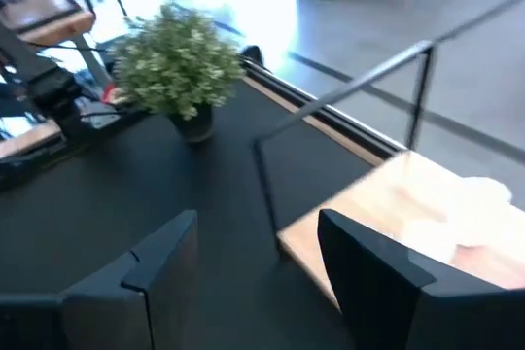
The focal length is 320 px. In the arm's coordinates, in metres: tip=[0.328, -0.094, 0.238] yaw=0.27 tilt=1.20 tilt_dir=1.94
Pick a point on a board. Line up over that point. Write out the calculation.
Board: pixel (393, 219)
Where the gripper would land: below the picture
Error right in the picture ≈ 0.107 m
Error up in the picture ≈ 0.139 m
Picture right, in the arm's axes = (cos(yaw), sin(yaw)) = (cos(0.27), sin(0.27)) = (0.964, 0.267)
Picture up, in the arm's axes = (-sin(yaw), cos(yaw)) = (-0.267, 0.964)
Move = error right × picture right + error up × picture up = 0.107 × (0.964, 0.267) + 0.139 × (-0.267, 0.964) = (0.066, 0.163) m
New position = tip + move = (0.328, -0.094) + (0.066, 0.163) = (0.394, 0.069) m
Distance to move = √(0.066² + 0.163²) = 0.176 m
Lined up to begin with (within 0.02 m)? 0.176 ≥ 0.02, so no
